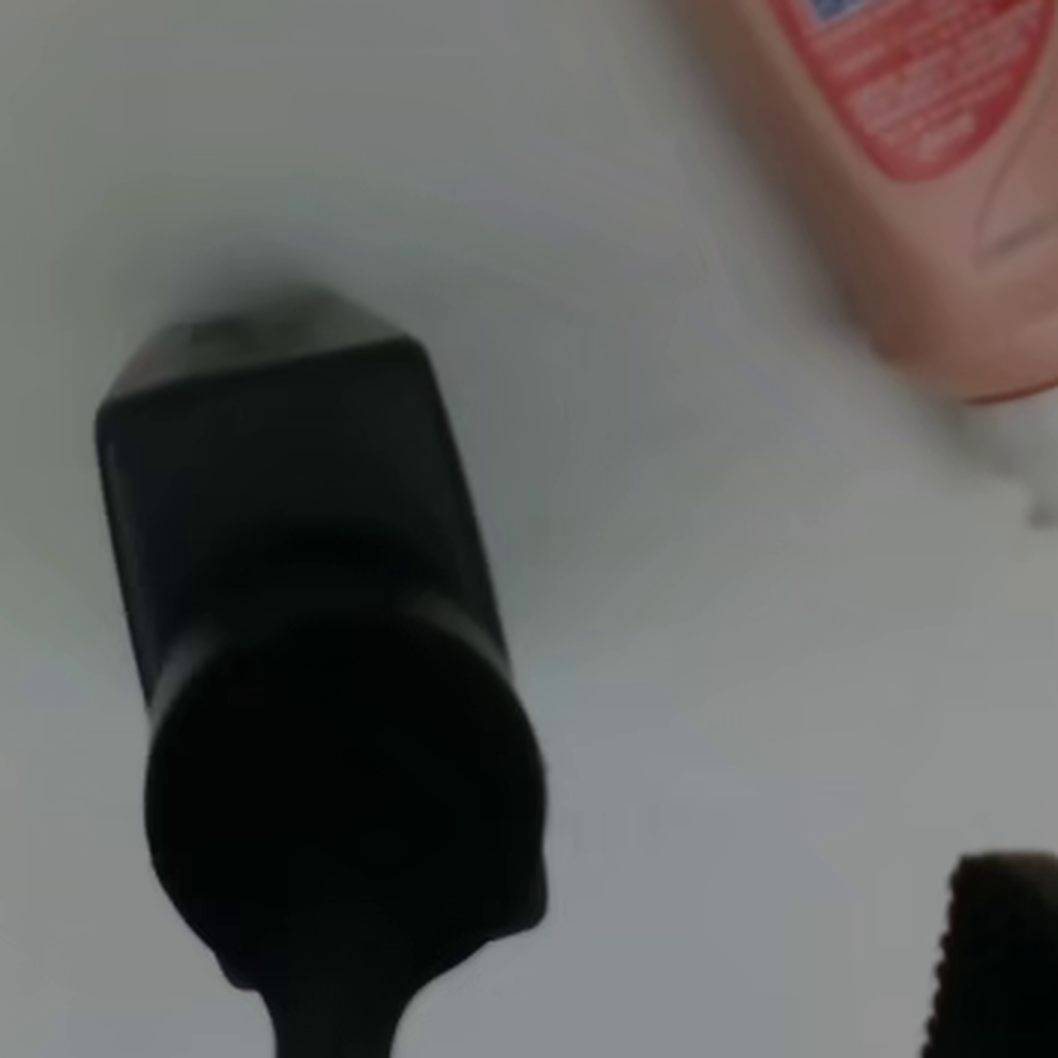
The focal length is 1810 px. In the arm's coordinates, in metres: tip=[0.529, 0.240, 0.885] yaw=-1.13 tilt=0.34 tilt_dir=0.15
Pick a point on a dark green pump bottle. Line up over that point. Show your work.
Dark green pump bottle: pixel (319, 741)
Spot straight below the gripper: (334, 876)
Error right in the image: about -0.001 m
Error up in the image: about 0.009 m
Image right, in the arm's axes = (cos(yaw), sin(yaw)) = (cos(-1.13), sin(-1.13)) = (0.427, -0.904)
Image up, in the arm's axes = (-sin(yaw), cos(yaw)) = (0.904, 0.427)
Move = error right * image right + error up * image up = -0.001 * (0.427, -0.904) + 0.009 * (0.904, 0.427) = (0.008, 0.005) m
Target = tip + move = (0.529, 0.240) + (0.008, 0.005) = (0.537, 0.245) m
Length of the move = sqrt(0.008^2 + 0.005^2) = 0.009 m
Lined up before moving (within 0.02 m)? 0.009 < 0.02, so yes
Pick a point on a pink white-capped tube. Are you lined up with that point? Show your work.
Pink white-capped tube: pixel (948, 82)
Spot straight below the gripper: (334, 876)
Error right in the image: about 0.088 m
Error up in the image: about 0.070 m
Image right, in the arm's axes = (cos(yaw), sin(yaw)) = (cos(-1.13), sin(-1.13)) = (0.427, -0.904)
Image up, in the arm's axes = (-sin(yaw), cos(yaw)) = (0.904, 0.427)
Move = error right * image right + error up * image up = 0.088 * (0.427, -0.904) + 0.070 * (0.904, 0.427) = (0.101, -0.050) m
Target = tip + move = (0.529, 0.240) + (0.101, -0.050) = (0.630, 0.190) m
Length of the move = sqrt(0.101^2 + (-0.050)^2) = 0.113 m
Lined up (within 0.02 m)? 0.113 >= 0.02, so no
